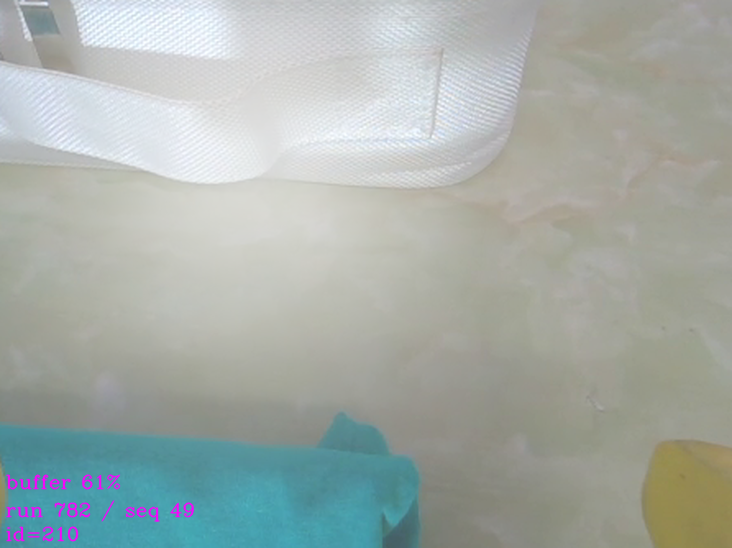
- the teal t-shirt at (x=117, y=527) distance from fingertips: 6 centimeters.
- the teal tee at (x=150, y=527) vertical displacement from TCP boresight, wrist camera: 4 centimeters down.
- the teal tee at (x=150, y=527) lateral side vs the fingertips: Left.
